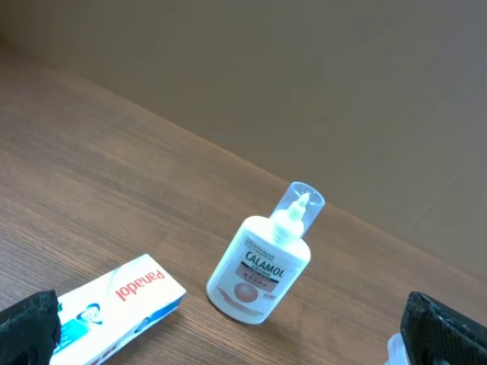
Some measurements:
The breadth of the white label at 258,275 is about 5.0cm.
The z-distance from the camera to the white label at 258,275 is 29.4cm.
